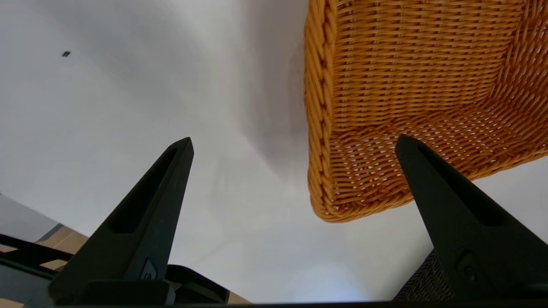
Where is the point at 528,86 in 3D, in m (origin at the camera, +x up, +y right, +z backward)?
(0.075, 0.262, -0.287)

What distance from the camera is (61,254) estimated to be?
0.963ft

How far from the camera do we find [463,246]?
8.1 cm

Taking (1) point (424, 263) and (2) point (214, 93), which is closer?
(2) point (214, 93)

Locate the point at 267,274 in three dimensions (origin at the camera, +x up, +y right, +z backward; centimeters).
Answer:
(-16.3, -1.5, -38.3)

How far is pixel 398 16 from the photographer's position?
0.767 ft

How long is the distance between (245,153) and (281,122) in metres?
0.05

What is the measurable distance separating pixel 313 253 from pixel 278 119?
22.1 centimetres

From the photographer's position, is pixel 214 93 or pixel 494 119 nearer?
pixel 214 93

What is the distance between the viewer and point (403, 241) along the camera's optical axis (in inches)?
17.89

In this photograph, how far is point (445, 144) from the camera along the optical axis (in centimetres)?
27.5

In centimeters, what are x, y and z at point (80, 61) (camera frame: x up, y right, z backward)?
(6.7, -13.7, -18.9)

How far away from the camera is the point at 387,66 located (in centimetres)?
25.3

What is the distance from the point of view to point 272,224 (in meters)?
0.33

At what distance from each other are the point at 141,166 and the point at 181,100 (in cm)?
7.1

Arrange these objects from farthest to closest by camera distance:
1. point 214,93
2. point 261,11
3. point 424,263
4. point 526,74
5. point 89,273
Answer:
point 424,263 → point 526,74 → point 214,93 → point 261,11 → point 89,273

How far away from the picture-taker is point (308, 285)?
432 mm

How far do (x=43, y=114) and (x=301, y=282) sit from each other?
37.7 cm

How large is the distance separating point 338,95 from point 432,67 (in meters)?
0.10

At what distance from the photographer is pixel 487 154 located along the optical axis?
266mm

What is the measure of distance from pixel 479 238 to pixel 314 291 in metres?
0.42

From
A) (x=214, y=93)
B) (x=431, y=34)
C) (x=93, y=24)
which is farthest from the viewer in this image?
(x=431, y=34)

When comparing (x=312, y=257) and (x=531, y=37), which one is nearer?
(x=531, y=37)
